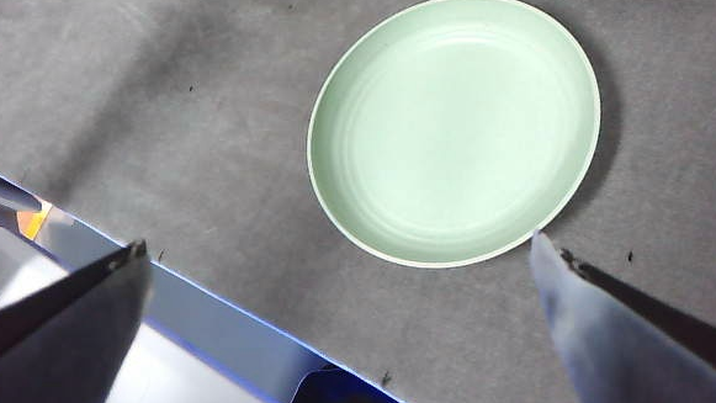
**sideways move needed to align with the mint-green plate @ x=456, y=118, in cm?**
Should be 7.7 cm to the right.

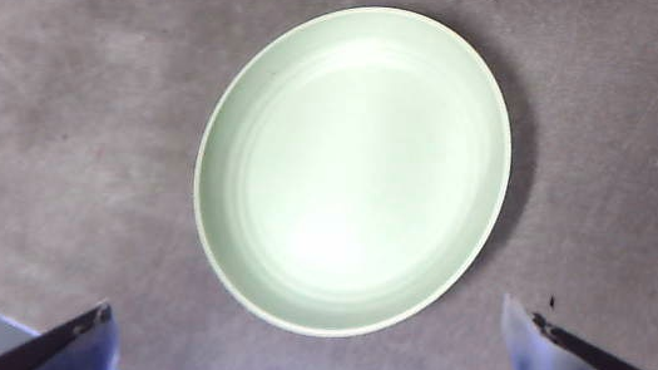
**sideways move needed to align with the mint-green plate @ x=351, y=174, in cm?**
Should be 2.2 cm to the right.

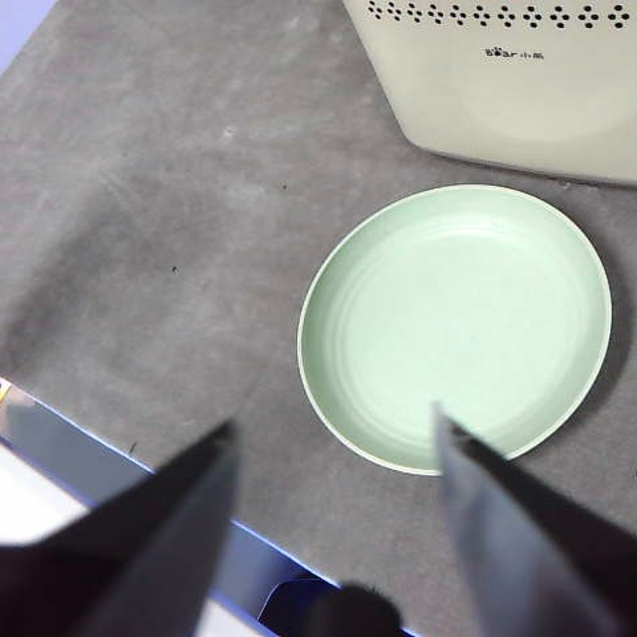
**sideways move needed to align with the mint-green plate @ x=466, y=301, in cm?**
Should be 8.2 cm to the right.

